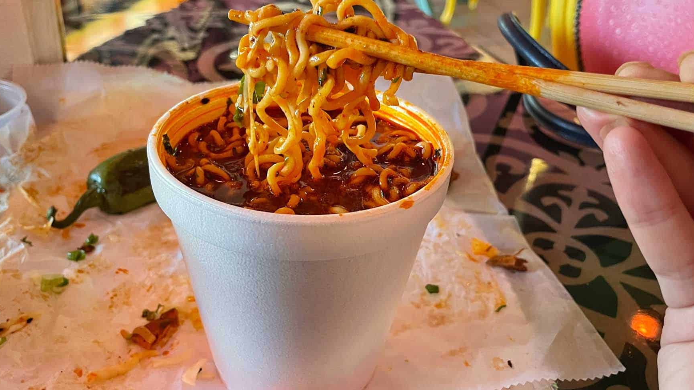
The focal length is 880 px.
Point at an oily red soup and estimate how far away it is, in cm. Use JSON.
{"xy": [305, 196], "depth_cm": 31.9}
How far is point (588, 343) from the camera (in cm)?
36.4
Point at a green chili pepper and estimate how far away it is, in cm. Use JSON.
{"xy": [114, 186], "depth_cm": 45.7}
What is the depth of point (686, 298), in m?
0.33
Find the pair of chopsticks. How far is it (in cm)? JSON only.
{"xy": [541, 80], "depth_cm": 29.2}
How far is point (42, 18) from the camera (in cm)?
53.2
